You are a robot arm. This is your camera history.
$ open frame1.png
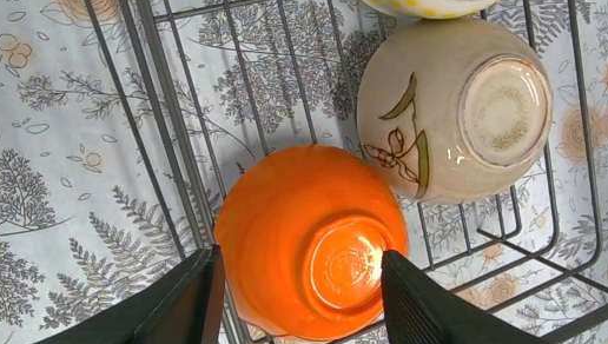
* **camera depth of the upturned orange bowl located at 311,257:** 244 mm.
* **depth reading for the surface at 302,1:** 312 mm.
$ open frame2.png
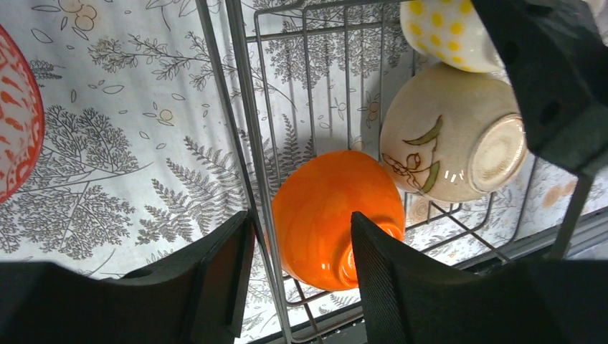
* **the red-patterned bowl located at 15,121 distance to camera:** 153 mm.
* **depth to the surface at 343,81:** 243 mm.
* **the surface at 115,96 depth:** 184 mm.
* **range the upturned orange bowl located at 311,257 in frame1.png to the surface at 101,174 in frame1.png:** 130 mm.
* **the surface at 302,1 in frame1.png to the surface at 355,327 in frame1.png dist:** 194 mm.
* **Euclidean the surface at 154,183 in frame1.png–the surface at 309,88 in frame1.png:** 111 mm.
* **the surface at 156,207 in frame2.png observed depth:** 222 mm.
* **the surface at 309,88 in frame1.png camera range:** 320 mm.
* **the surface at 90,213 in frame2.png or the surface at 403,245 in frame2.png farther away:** The surface at 90,213 in frame2.png.
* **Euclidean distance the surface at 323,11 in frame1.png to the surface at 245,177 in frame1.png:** 120 mm.
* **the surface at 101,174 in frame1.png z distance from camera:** 284 mm.
